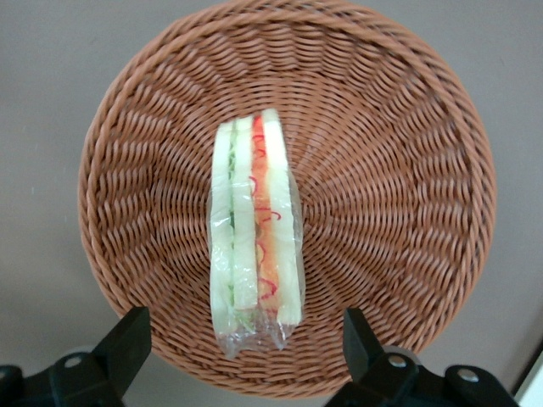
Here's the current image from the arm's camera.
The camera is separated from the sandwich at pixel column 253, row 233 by eighteen centimetres.
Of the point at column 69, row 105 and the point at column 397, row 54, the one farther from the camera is the point at column 69, row 105.
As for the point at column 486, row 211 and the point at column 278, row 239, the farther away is the point at column 486, row 211.
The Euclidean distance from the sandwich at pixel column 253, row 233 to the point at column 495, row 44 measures twenty-four centimetres.
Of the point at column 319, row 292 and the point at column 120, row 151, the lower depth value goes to the point at column 120, row 151.
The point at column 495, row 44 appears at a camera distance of twenty-five centimetres.
